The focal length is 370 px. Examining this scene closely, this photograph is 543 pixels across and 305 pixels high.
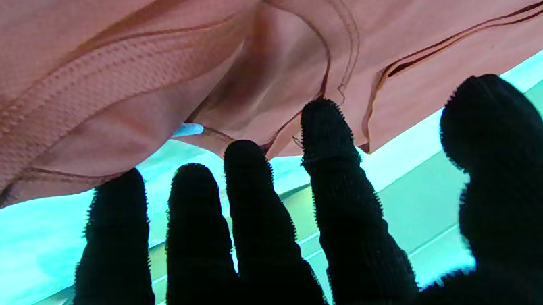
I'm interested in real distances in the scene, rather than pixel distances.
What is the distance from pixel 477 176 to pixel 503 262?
0.054 ft

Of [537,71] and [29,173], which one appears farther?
[537,71]

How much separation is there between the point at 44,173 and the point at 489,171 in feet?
0.364

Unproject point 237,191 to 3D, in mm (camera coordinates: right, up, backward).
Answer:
(-11, -13, -126)

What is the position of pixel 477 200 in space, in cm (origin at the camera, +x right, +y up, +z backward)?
(3.8, -0.9, -6.8)

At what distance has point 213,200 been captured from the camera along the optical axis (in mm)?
126

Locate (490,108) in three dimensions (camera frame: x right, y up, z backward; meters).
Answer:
(0.043, 0.009, -0.071)

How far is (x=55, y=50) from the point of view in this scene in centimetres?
8.5

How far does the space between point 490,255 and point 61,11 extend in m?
0.095

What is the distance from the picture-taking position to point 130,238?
0.351 ft

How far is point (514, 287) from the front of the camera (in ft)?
0.156

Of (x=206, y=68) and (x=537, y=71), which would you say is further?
(x=537, y=71)

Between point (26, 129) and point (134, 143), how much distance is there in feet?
0.092

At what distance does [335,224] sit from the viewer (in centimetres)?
10.6

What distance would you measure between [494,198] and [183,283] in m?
0.079

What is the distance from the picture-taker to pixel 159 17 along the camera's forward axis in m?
0.088

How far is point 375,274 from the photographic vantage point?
0.312 feet

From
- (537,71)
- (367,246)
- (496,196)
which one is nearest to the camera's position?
(496,196)

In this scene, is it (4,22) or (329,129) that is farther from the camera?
(329,129)

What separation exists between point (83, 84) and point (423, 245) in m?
0.320

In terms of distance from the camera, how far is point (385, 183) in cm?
36.5

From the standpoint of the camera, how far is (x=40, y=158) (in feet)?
0.330

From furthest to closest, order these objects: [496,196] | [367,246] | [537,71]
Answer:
[537,71] → [367,246] → [496,196]
